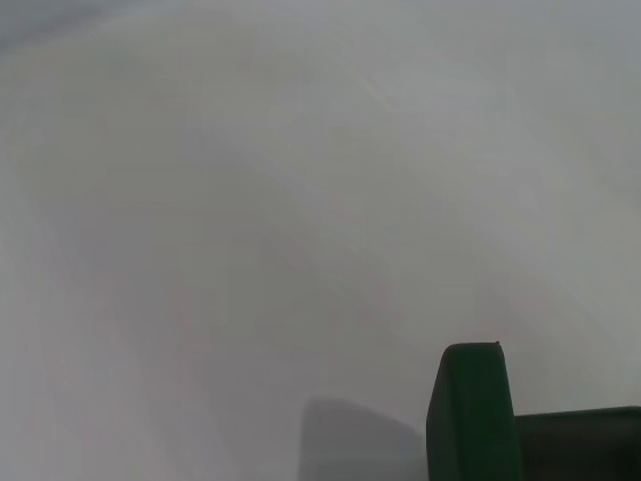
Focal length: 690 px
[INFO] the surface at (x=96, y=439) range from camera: 27 cm.
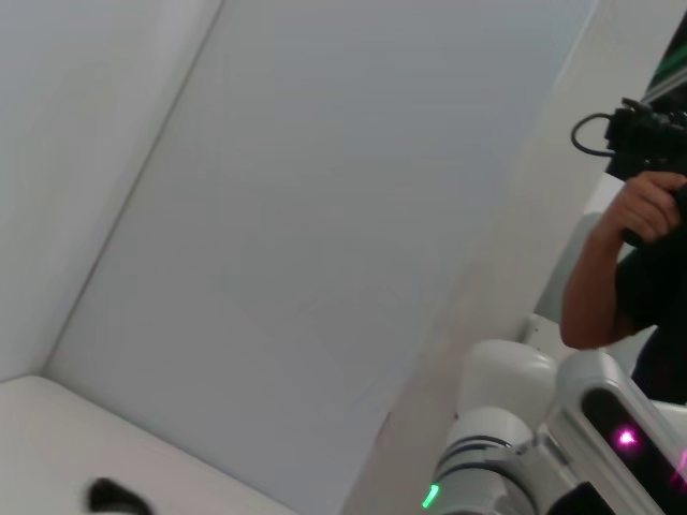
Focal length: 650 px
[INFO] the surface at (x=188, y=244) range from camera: 74 cm.
